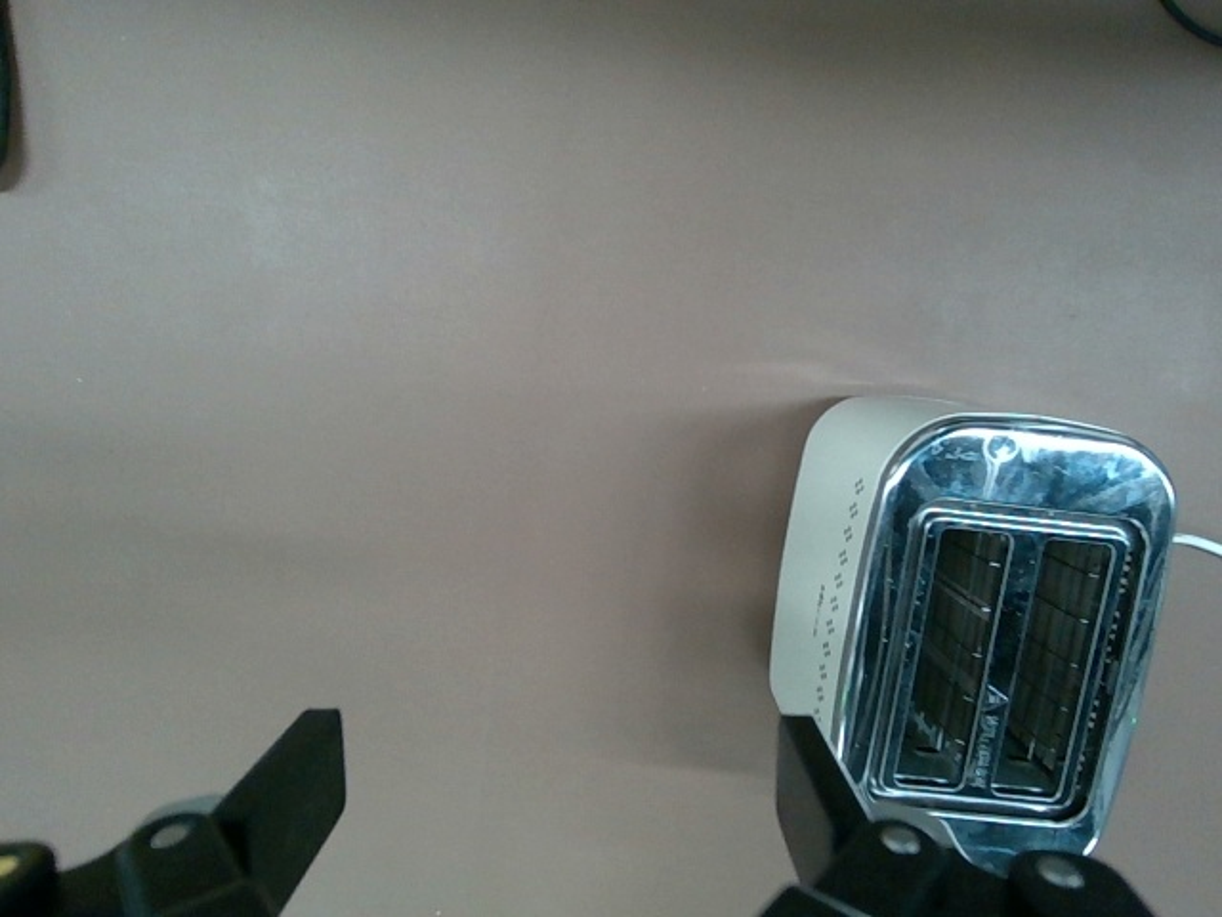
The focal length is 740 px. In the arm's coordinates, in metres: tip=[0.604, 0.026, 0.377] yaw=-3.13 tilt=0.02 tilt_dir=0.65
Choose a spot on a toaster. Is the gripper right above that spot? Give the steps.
Toaster: pixel (974, 562)
Going straight down, the gripper lands at: (602, 479)
Offset right in the image ≈ 0.194 m
Offset up in the image ≈ -0.020 m
Image right, in the arm's axes = (cos(yaw), sin(yaw)) = (cos(-3.13), sin(-3.13)) = (-1.000, -0.012)
Image up, in the arm's axes = (-sin(yaw), cos(yaw)) = (0.012, -1.000)
Move = offset right × image right + offset up × image up = 0.194 × (-1.000, -0.012) + (-0.020) × (0.012, -1.000) = (-0.194, 0.018) m
New position = tip + move = (0.604, 0.026) + (-0.194, 0.018) = (0.410, 0.044) m
Distance to move = √((-0.194)² + 0.018²) = 0.195 m
Lined up (within 0.02 m)? 0.195 ≥ 0.02, so no
